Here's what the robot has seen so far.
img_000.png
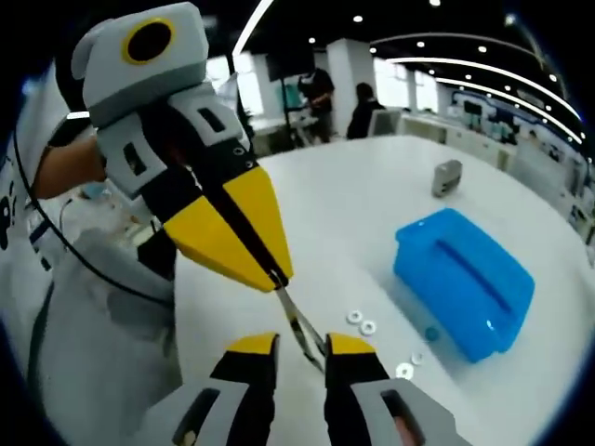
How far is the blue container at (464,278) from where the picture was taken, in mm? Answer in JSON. {"value_mm": 180}
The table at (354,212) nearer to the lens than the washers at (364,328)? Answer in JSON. {"value": false}
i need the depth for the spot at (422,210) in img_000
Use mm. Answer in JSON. {"value_mm": 307}
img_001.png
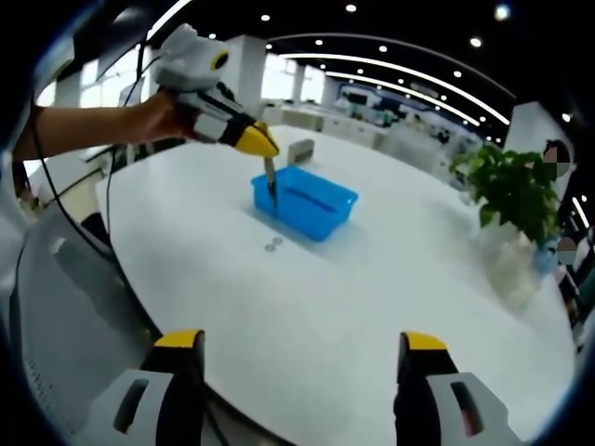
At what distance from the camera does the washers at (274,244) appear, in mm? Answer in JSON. {"value_mm": 295}
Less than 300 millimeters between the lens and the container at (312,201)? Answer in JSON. {"value": false}
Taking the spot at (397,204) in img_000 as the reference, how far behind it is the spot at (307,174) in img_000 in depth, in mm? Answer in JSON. {"value_mm": 149}
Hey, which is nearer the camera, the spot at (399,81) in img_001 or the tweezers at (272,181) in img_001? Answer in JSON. {"value": "tweezers at (272,181) in img_001"}
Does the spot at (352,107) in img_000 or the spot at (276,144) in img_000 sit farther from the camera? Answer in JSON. {"value": "spot at (352,107) in img_000"}
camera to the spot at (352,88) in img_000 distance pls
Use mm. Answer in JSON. {"value_mm": 2649}
